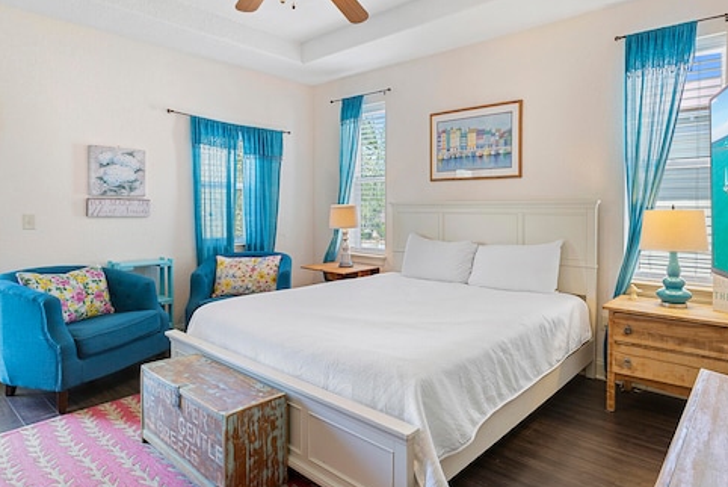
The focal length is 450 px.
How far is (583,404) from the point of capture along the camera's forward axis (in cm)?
280

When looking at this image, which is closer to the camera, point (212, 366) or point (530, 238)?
point (212, 366)

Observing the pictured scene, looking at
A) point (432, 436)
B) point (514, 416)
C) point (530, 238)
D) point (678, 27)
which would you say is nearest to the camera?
point (432, 436)

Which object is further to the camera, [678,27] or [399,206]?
[399,206]

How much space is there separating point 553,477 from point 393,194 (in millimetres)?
3182

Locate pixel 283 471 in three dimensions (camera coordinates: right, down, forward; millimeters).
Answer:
(-353, 1022, 2071)

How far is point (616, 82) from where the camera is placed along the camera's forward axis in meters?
3.12

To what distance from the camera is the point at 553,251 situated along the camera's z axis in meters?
3.23

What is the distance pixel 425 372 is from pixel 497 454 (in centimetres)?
92

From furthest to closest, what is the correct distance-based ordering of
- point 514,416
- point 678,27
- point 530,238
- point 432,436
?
point 530,238, point 678,27, point 514,416, point 432,436

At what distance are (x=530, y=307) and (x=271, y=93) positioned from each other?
3807 millimetres

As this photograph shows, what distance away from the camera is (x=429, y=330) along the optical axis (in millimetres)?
2207

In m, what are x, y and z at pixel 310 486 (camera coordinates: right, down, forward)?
(-0.24, 1.12, 2.10)

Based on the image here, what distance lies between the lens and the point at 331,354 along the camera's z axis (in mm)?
1976

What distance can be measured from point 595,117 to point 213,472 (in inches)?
129

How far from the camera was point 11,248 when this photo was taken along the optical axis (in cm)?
366

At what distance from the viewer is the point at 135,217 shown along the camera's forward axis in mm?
4253

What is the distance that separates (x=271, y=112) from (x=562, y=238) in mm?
3418

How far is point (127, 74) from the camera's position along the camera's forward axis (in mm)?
4150

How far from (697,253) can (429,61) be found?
9.37 ft

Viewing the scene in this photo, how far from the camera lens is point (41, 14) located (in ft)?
12.2

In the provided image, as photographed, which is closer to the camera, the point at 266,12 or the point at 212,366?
the point at 212,366

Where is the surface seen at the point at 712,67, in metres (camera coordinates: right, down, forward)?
(2.27, -1.15, 2.75)
